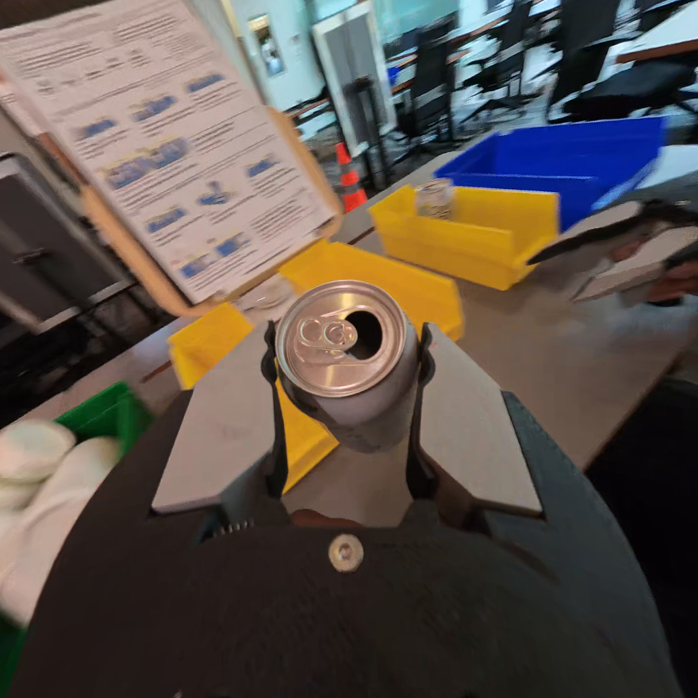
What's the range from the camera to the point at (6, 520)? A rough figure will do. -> 0.30 metres
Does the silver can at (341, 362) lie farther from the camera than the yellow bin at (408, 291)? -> No
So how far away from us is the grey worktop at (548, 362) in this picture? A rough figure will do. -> 0.34 metres
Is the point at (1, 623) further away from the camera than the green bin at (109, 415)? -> No
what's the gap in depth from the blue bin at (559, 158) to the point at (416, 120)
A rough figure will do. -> 2.05 metres
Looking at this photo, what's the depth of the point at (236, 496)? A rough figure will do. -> 0.06 metres
